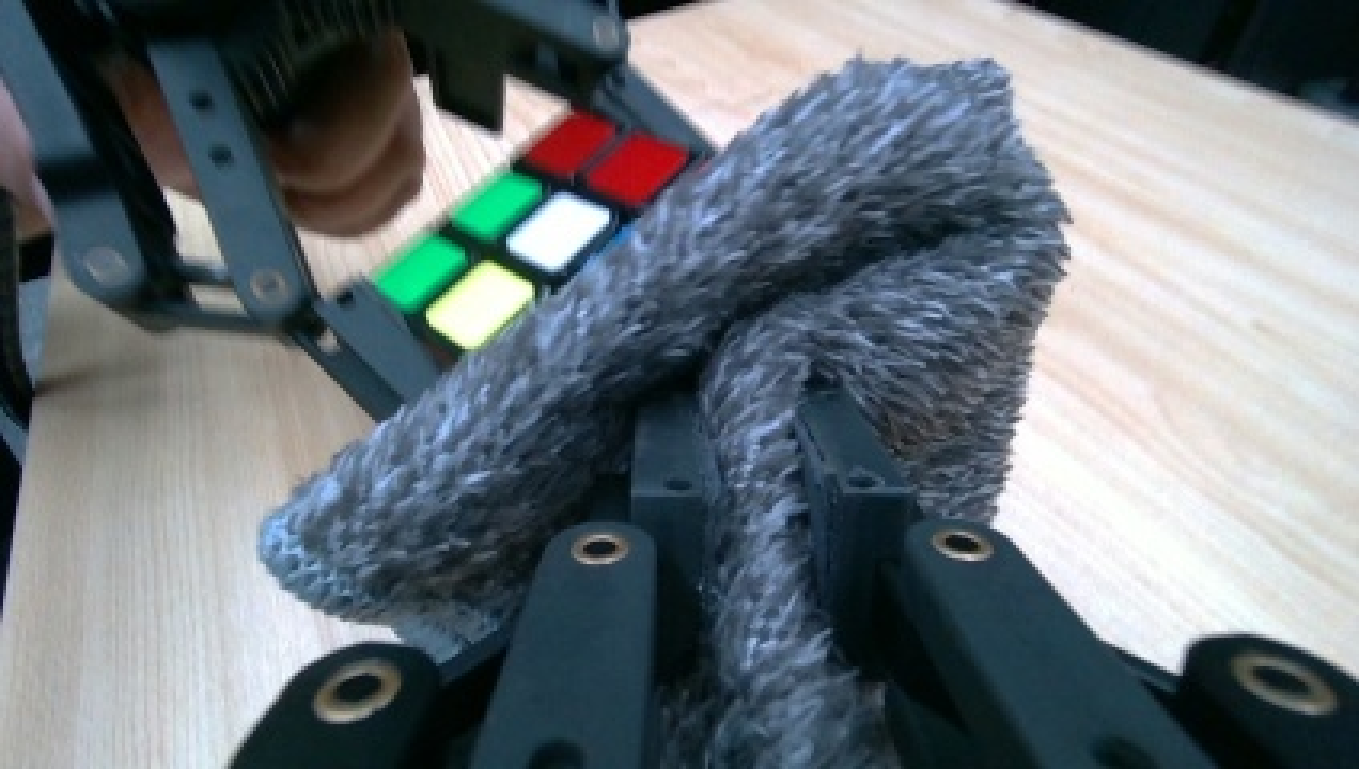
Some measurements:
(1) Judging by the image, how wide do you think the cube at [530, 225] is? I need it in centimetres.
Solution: roughly 1.5cm
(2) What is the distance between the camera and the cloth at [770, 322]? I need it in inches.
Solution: roughly 3.5in
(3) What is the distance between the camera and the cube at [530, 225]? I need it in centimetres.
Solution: roughly 12.3cm
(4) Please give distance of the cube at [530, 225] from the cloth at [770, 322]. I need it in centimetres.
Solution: roughly 5.4cm
